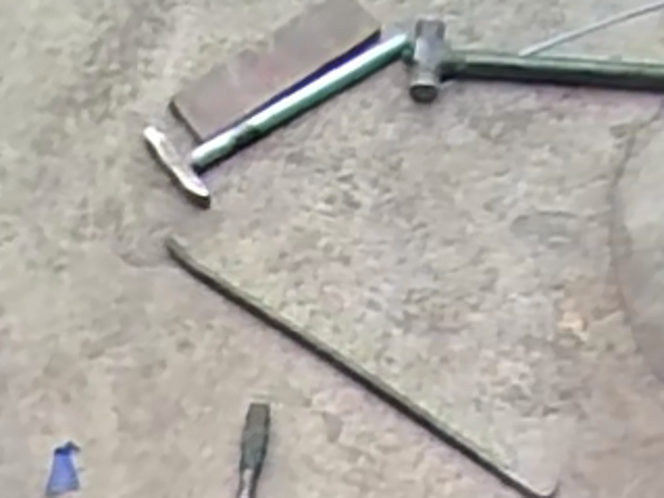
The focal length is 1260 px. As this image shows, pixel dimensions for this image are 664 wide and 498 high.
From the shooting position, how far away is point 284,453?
1502 mm

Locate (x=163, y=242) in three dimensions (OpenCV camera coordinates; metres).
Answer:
(-0.218, -0.008, 1.619)

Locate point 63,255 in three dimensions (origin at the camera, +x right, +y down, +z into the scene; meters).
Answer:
(-0.348, 0.008, 1.617)

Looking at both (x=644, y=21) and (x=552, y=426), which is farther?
(x=644, y=21)

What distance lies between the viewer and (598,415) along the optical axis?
1.529 m

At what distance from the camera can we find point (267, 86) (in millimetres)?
1637

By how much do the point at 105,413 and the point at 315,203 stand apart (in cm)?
38.2

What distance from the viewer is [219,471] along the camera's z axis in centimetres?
148.2

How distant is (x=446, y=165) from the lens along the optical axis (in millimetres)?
1674

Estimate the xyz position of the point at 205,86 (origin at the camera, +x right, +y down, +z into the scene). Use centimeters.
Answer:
(-16.8, -21.5, 165.6)

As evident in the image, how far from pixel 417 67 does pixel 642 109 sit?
30.7 centimetres

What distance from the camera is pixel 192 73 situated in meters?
1.723

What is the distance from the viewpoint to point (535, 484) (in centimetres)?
150.0

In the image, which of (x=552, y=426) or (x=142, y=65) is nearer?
(x=552, y=426)

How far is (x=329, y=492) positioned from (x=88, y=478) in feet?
0.948

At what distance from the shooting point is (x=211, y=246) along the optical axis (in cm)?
162.1

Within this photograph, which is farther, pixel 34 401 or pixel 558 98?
pixel 558 98

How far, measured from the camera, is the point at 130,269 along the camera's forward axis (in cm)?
160.5

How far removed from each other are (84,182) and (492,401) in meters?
0.591

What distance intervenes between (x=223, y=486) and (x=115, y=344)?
23.4cm

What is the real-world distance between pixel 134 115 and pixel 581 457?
73.7cm
